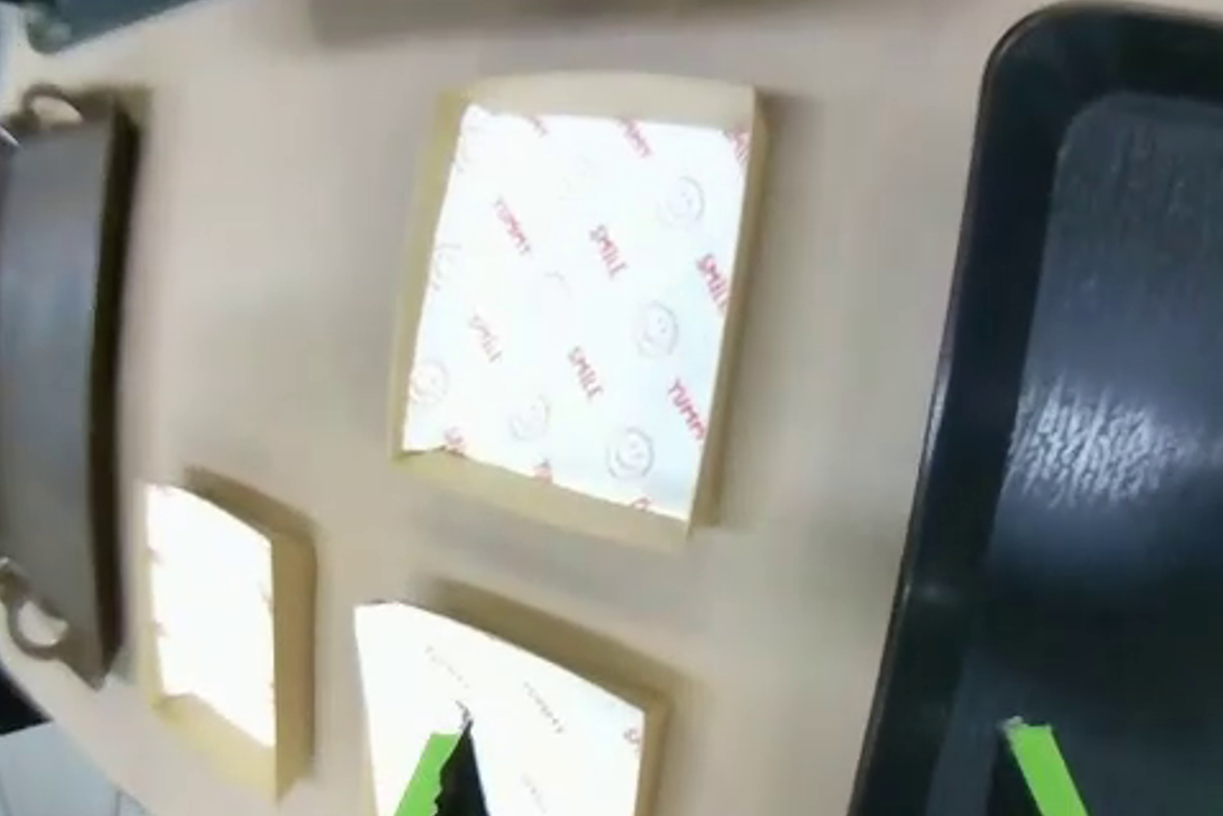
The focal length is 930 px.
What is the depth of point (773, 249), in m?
0.288
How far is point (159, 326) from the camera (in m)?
0.457
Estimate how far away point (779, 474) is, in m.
0.296
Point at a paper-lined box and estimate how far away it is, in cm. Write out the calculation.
Pixel: (571, 300)
Edges: (541, 516), (603, 76)
Size in the image = sqrt((603 - 541)^2 + (516 - 76)^2) = 444 px
Actual size: about 16.2 cm
Distance = focal length * actual size / size in the image = 930 * 16.2 / 444 = 33.9 cm
